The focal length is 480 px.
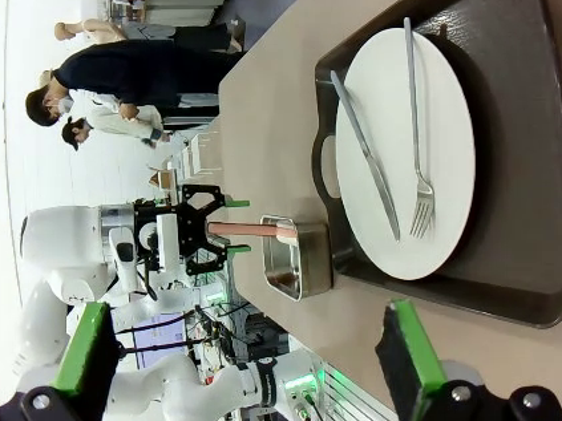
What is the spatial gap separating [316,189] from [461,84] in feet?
1.055

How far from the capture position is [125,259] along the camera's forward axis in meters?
0.651

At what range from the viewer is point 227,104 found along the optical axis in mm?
1256

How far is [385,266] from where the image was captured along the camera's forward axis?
1.742ft

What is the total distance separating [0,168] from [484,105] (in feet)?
13.376

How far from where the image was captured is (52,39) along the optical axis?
3.663m

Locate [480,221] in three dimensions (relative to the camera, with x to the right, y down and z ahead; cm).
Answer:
(17.8, 1.1, 40.6)

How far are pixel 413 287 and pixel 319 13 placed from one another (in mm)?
421

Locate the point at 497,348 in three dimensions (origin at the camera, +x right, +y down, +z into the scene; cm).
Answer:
(19.6, 12.6, 39.5)

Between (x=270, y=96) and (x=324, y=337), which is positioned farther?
(x=270, y=96)

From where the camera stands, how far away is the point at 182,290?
2.355 meters

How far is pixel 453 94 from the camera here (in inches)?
15.49

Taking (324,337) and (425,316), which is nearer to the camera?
(425,316)

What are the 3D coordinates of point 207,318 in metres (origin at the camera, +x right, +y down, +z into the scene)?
(-0.362, 0.542, 2.361)

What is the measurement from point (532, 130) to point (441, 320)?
225 mm

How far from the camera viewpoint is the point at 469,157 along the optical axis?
385 mm

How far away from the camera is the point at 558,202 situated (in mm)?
318

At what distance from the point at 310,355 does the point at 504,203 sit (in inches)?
36.89

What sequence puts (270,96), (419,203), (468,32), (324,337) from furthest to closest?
(270,96), (324,337), (419,203), (468,32)

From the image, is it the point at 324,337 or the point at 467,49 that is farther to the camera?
the point at 324,337

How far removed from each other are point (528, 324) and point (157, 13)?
432.6 cm

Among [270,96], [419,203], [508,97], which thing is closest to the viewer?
[508,97]

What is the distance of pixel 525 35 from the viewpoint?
12.75 inches
